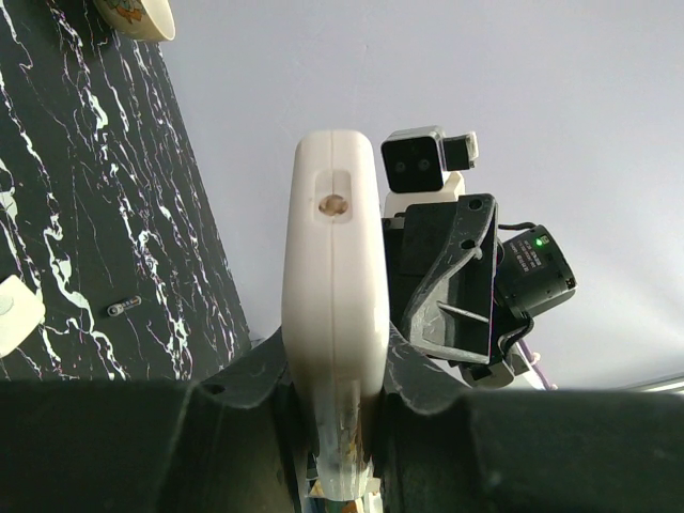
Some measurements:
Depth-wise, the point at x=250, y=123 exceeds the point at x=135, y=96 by 21.6cm.
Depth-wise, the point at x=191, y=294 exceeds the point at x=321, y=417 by 47.4cm.
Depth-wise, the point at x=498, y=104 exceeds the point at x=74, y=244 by 39.1cm.
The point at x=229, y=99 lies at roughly 73.9cm from the camera.
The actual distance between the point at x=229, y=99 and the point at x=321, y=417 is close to 76.1cm.
